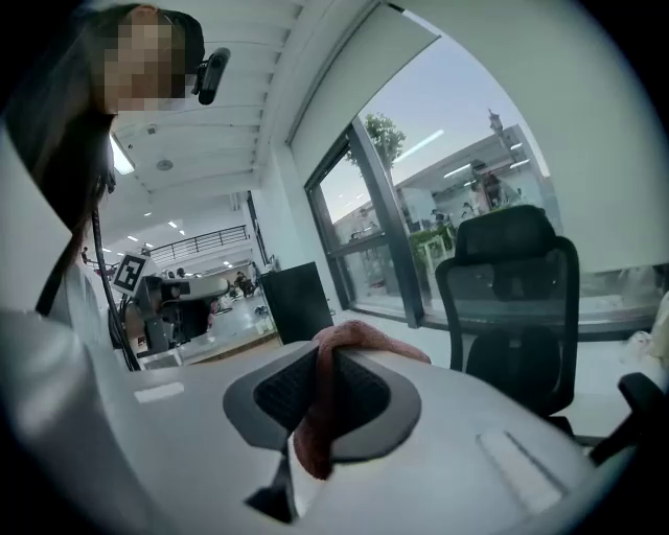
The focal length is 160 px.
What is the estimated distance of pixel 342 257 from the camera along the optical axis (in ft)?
5.822

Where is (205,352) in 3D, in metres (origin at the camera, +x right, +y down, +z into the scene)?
(-1.984, 1.415, 1.905)

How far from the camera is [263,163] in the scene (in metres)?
2.075

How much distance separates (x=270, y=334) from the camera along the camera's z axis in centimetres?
227.0

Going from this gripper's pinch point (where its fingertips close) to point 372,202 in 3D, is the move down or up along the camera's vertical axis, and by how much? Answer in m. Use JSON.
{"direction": "up", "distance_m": 0.479}

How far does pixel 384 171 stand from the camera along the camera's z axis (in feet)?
3.056

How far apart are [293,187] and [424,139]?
1443 mm

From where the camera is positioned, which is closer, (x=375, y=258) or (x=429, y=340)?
(x=429, y=340)

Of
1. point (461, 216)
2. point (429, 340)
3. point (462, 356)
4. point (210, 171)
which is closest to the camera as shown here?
point (462, 356)

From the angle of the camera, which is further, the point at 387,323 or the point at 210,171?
the point at 210,171

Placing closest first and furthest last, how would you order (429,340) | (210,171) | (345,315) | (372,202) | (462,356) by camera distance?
(462,356) → (429,340) → (372,202) → (345,315) → (210,171)

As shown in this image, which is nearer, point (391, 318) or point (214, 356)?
point (391, 318)

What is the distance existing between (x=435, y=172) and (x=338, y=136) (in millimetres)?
790

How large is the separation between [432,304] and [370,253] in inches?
25.25

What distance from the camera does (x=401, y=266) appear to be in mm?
982

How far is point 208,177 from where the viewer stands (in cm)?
206.6

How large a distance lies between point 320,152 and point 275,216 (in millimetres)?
1232

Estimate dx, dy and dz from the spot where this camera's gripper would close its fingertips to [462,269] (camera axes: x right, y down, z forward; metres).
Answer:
(0.493, -0.032, 0.378)

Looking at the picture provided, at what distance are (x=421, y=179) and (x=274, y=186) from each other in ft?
5.883

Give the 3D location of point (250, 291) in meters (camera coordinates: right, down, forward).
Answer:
(-3.176, 1.093, 5.785)

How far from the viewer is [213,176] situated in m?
2.103

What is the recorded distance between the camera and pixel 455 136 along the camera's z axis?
0.499 m

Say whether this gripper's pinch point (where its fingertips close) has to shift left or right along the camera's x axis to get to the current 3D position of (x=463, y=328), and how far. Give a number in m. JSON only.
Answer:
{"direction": "right", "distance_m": 0.470}

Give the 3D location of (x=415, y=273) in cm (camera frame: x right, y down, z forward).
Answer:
(58.0, 6.8, 100.5)

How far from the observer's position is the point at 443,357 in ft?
2.122

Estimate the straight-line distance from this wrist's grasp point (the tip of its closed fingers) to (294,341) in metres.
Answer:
1.032

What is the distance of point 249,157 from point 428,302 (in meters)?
3.002
